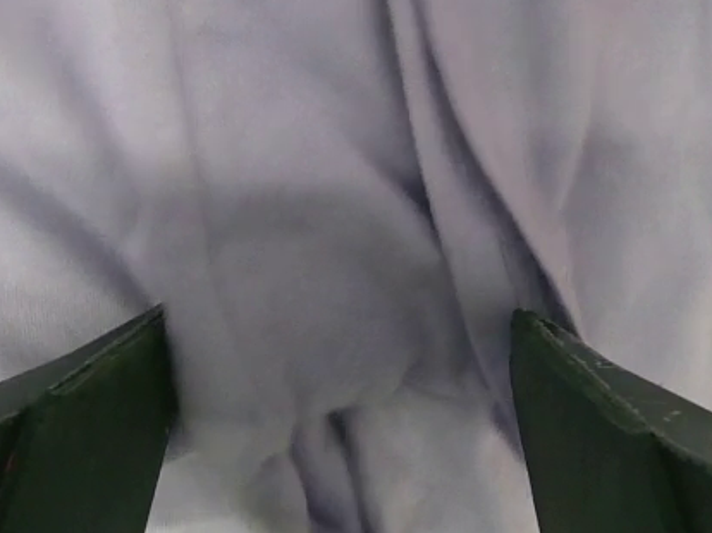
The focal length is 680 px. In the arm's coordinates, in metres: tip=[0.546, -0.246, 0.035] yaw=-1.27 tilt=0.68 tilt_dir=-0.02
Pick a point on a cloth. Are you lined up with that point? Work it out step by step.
Cloth: pixel (337, 91)
Spot straight below the gripper: (343, 317)
Error right in the image ≈ 0.000 m
Error up in the image ≈ 0.049 m
Image right, in the arm's axes = (cos(yaw), sin(yaw)) = (cos(-1.27), sin(-1.27)) = (0.296, -0.955)
Image up, in the arm's axes = (-sin(yaw), cos(yaw)) = (0.955, 0.296)
Move = error right × image right + error up × image up = 0.000 × (0.296, -0.955) + 0.049 × (0.955, 0.296) = (0.047, 0.015) m
Goal = tip + move = (0.546, -0.246) + (0.047, 0.015) = (0.593, -0.231) m
Distance to move = √(0.047² + 0.015²) = 0.049 m
Lined up (within 0.02 m)? 0.049 ≥ 0.02, so no
